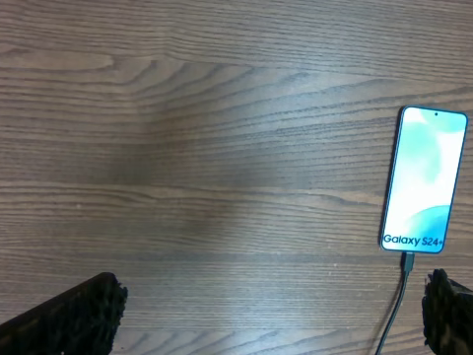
### Give me the depth of the phone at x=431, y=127. [inches]
13.2 in

### Quick one: lateral offset from the jaws to the phone? [inches]
right by 6.4 in

